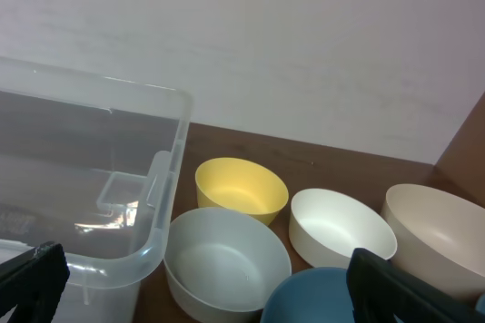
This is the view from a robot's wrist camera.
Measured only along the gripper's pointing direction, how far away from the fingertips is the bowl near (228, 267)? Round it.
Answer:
16 centimeters.
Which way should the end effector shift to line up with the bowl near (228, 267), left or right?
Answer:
Right.
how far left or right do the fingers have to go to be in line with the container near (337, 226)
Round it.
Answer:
Right: 17 centimeters.
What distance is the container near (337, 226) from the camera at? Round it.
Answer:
38 centimeters.
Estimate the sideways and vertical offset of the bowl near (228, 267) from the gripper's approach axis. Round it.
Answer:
Right: 3 centimeters, down: 15 centimeters.
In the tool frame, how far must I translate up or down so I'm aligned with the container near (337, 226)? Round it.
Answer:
Down: 16 centimeters.
